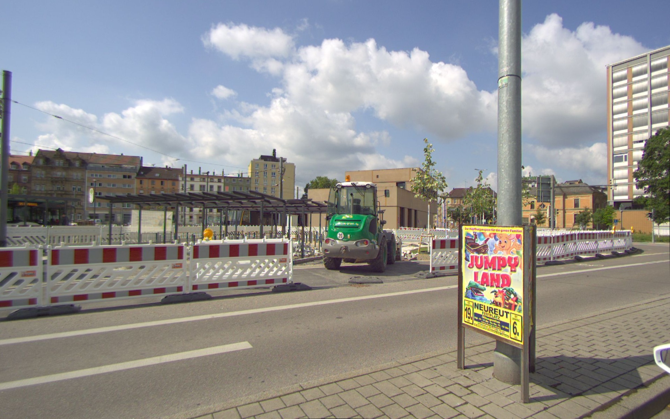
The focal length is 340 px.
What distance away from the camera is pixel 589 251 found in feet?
51.6

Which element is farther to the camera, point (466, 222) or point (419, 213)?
point (419, 213)

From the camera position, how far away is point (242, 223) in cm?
2663

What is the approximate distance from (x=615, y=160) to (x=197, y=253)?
98846mm

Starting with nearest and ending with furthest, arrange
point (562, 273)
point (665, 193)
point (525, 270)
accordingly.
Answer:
point (562, 273)
point (525, 270)
point (665, 193)

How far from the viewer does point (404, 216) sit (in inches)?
1324

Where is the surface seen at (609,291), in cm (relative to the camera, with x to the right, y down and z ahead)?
(570, 159, 719)

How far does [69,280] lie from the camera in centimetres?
804

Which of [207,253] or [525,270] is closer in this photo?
[207,253]

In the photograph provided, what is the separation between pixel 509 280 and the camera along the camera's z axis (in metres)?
8.52

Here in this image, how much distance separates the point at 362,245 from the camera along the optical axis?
974 cm

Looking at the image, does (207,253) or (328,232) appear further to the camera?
(328,232)

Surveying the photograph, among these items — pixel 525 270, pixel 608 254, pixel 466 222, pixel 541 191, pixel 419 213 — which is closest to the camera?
pixel 466 222

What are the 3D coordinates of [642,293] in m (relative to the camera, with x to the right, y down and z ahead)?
(6.08, 1.57, 6.86)

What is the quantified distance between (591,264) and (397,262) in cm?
667

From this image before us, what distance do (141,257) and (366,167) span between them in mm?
36071

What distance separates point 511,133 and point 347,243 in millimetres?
7078

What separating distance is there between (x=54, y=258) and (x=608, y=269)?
14101mm

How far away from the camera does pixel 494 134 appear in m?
2.88

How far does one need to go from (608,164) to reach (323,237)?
311ft

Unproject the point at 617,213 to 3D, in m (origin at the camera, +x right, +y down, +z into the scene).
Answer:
(55.63, 0.19, 68.26)

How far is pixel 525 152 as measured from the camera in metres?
2.71

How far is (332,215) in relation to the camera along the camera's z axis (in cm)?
1027
